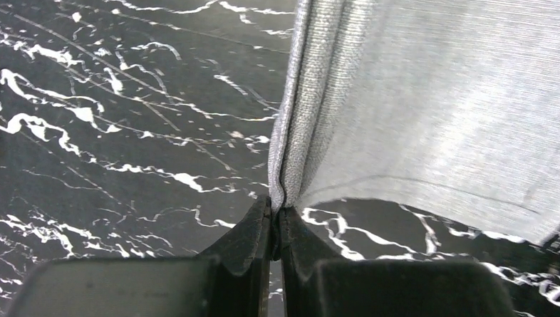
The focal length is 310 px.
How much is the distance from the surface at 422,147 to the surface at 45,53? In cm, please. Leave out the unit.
31.1
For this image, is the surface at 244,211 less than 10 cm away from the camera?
no
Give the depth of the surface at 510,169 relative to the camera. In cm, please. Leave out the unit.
21.2
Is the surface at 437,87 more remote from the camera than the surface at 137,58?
no
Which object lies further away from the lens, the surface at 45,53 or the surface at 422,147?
surface at 45,53
